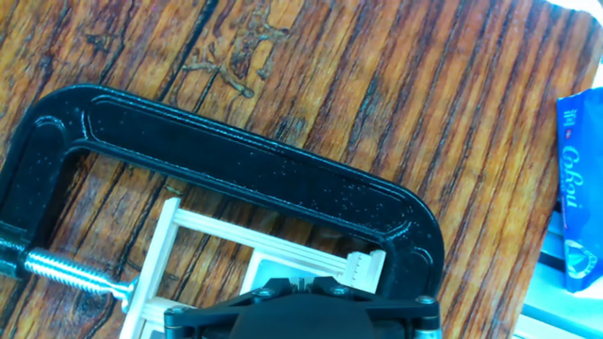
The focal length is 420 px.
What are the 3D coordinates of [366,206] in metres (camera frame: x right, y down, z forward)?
(0.042, 0.021, 0.292)

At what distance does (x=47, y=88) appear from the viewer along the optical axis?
29.6 cm

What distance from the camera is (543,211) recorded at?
316 millimetres

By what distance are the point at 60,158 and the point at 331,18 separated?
8.27 inches

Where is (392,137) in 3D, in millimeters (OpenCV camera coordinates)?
(64, -28, 311)

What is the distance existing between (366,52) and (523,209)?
0.16 metres

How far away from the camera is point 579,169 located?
0.29 meters

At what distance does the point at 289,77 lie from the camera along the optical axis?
0.31 m

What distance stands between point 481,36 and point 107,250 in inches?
12.25

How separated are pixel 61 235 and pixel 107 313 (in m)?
0.06

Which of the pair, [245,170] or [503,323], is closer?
[245,170]

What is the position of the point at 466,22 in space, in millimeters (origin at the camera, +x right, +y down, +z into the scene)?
(121, -115, 320)

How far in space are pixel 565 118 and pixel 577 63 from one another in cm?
5.4

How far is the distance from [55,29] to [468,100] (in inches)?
11.85

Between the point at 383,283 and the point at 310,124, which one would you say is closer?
the point at 383,283

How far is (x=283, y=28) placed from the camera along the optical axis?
0.31 metres

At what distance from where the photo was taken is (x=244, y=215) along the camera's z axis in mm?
300

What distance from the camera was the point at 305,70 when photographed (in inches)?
12.19

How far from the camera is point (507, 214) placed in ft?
1.03

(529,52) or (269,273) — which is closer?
(269,273)

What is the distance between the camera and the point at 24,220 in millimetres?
274
